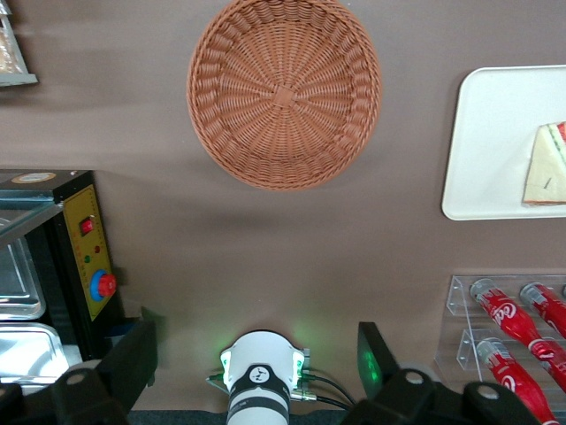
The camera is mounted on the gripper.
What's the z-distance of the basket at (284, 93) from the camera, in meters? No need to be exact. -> 0.55 meters.
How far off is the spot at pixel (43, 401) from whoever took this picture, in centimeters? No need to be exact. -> 10 centimeters.
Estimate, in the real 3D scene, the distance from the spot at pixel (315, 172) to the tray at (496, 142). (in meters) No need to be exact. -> 0.33 meters.
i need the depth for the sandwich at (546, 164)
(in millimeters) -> 574 millimeters.
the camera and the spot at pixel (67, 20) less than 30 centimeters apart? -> No.
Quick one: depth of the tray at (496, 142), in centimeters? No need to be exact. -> 60 centimeters.
